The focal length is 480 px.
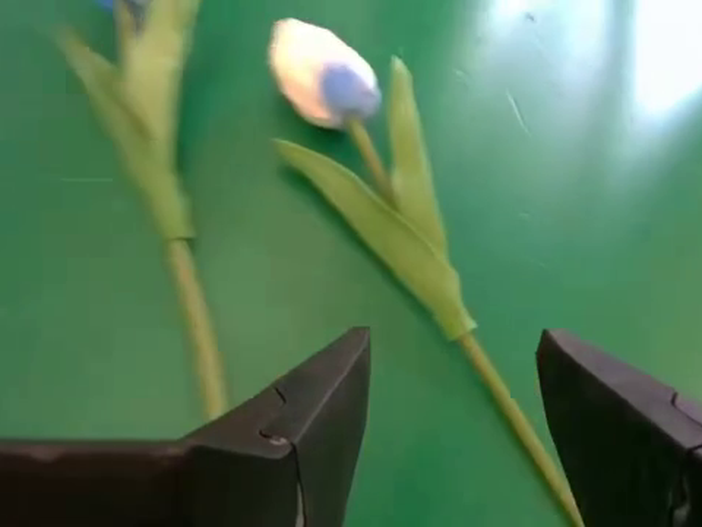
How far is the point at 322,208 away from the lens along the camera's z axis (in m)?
0.18

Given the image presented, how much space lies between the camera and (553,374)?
0.262 feet

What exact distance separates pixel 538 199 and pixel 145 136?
0.502 ft

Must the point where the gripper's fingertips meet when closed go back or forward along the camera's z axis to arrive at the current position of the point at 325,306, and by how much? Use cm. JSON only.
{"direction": "forward", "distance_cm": 5.2}

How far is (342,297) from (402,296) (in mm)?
21

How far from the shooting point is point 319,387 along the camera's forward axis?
0.07 metres

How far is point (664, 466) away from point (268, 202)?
0.15 metres

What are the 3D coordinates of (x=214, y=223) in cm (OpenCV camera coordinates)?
(-4.6, -1.4, 16.8)

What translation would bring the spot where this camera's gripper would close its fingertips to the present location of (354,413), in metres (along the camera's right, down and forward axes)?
(-0.020, 0.009, -0.015)

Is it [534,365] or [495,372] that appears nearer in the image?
[534,365]

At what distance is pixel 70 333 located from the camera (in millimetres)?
144

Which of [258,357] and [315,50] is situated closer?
[258,357]

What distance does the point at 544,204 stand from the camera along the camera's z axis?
19.7 centimetres

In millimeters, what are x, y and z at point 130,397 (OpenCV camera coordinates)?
(-61, 38, 138)

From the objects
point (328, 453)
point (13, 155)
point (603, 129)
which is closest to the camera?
point (328, 453)

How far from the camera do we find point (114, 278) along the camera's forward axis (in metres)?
0.15

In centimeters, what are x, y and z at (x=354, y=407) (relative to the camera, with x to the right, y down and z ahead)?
(0.1, 2.8, 9.2)

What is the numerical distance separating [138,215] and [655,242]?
209 mm

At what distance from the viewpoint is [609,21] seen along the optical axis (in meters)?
0.28

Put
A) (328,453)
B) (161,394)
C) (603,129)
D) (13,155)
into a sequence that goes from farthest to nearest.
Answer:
(603,129)
(13,155)
(161,394)
(328,453)

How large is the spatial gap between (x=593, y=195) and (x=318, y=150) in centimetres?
12.4

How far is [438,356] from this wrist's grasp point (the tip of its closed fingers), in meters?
0.05

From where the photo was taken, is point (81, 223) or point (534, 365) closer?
point (534, 365)

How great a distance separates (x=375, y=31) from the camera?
9.15 inches

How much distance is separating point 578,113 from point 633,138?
3.2 centimetres

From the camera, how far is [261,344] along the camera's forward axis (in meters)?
0.15

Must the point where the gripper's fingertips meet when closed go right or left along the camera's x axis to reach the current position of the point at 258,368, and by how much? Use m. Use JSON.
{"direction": "left", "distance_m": 0.049}
